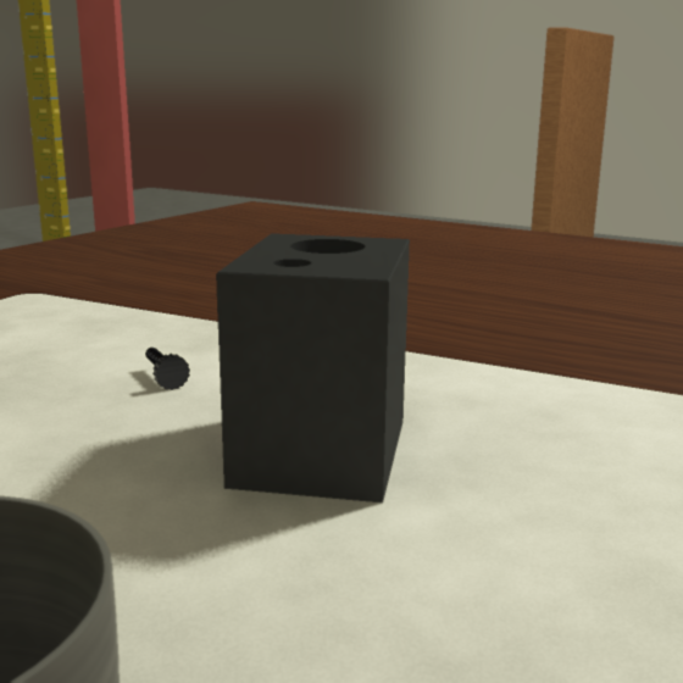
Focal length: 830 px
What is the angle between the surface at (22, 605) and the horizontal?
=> 87°
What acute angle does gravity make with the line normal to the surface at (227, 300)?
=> 90°
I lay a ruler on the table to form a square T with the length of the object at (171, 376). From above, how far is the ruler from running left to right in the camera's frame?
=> 30°
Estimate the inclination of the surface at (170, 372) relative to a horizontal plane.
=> 90°
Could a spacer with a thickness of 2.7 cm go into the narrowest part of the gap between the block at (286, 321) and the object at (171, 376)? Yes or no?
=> yes
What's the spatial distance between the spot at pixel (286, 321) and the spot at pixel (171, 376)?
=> 11.2 cm
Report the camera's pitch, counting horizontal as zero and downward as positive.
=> 18°
